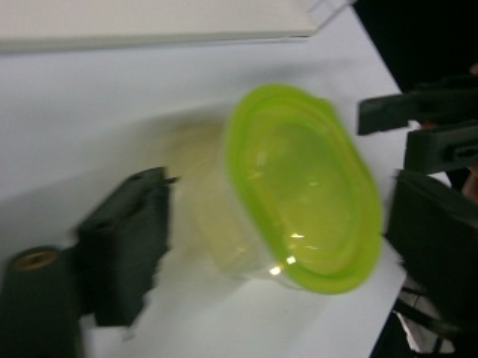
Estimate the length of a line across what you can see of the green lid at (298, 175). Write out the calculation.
Physical span ≈ 10.1 cm
Edges: (258, 88), (351, 288)
Apparent span = √((351 − 258)² + (288 − 88)²) = 221 px
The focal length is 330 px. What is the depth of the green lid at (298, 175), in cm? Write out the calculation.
Depth = focal length × physical span / apparent span = 330 × 10.1 / 221 = 15.1 cm
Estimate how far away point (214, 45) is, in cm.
24.2
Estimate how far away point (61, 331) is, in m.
0.05
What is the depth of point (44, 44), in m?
0.15
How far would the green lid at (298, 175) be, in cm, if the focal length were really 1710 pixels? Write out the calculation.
Depth = focal length × physical span / apparent span = 1710 × 10.1 / 221 = 78.1 cm
